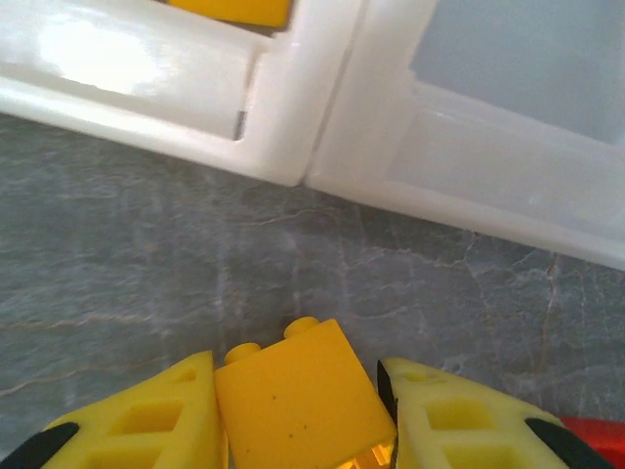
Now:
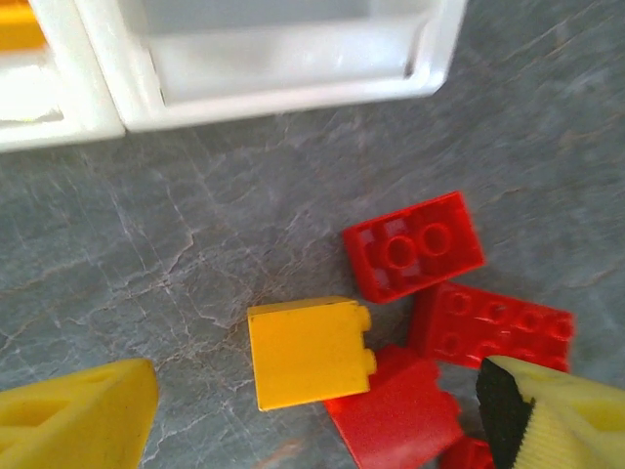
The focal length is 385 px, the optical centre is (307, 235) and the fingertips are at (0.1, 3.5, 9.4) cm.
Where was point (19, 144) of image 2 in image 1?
[157, 143]
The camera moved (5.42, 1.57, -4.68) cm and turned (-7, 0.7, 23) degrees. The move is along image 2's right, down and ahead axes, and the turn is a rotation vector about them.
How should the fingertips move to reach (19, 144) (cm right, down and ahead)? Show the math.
In image 1: (157, 143)
Lens distortion: small
Without the rotation = (157, 143) rotated by (7, -0.7, -23) degrees = (113, 163)
Disparity in x = 113 − 19 = 94 px
Pixels from centre = 113 − 307 = -194 px
Depth = (focal length × move right − pixels from centre × move ahead) / disparity = (385 × 5.42 − (-194) × (-4.68)) / 94 = (2086.7 − 907.92) / 94 = 1178.78 / 94 = 12.5 cm
Right of the camera ≈ -9.5 cm
Down from the camera ≈ -3.0 cm
From the fingertips = (right, down, depth) − fingertips = (-9.5, -3.0, 12.5) − (0.1, 3.5, 9.4) = (-9.6, -6.5, 3.1) cm
Between the fingers? no
